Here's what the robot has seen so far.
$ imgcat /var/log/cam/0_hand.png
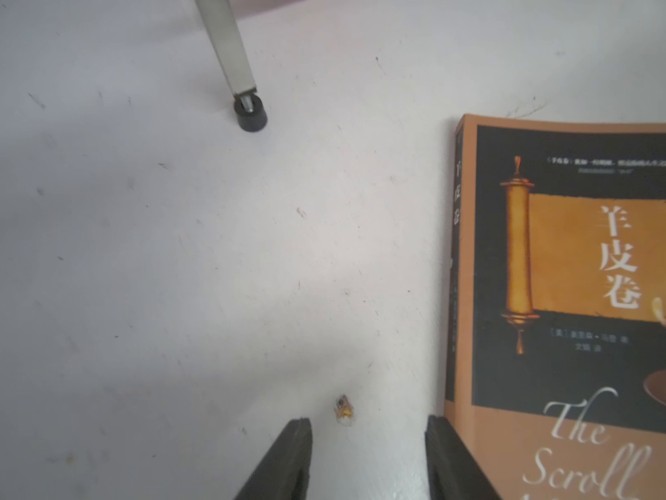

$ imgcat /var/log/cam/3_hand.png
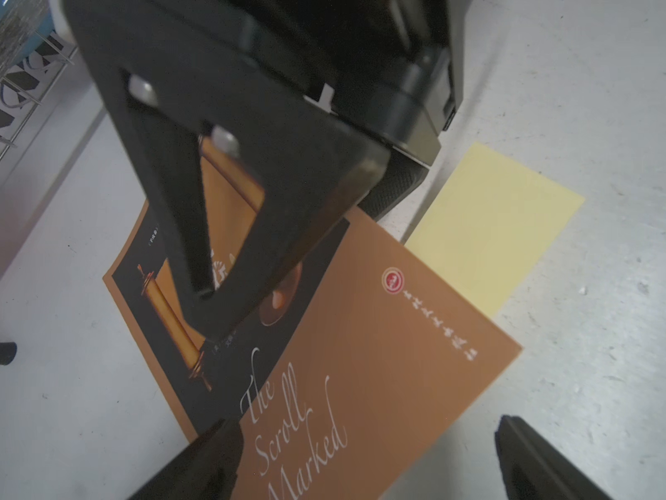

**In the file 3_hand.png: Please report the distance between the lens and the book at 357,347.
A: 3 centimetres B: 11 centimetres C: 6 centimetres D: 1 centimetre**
B

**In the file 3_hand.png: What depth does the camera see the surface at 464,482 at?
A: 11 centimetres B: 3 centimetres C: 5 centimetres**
A

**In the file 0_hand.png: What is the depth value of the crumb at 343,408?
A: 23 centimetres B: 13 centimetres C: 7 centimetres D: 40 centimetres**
B

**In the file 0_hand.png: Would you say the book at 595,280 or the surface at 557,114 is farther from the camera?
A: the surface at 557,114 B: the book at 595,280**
A

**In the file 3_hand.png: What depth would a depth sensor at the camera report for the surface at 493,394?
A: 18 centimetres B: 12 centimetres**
B

